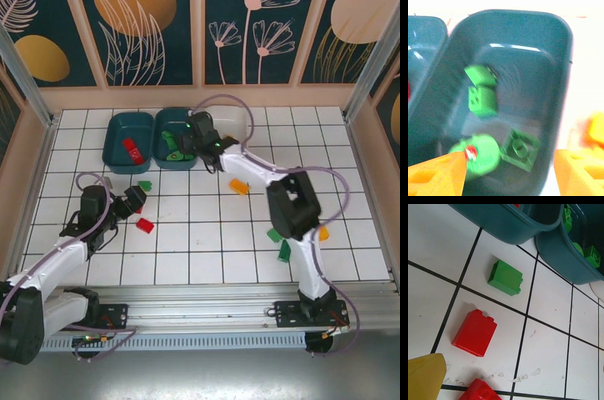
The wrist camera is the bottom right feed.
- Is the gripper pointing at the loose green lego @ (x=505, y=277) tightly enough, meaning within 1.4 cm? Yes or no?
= no
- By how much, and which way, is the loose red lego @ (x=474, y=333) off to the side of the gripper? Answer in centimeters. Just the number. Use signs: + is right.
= -5.0
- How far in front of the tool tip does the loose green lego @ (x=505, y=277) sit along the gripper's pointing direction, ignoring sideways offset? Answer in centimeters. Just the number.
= 12.6
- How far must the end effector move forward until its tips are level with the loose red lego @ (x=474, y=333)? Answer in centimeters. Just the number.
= 6.3
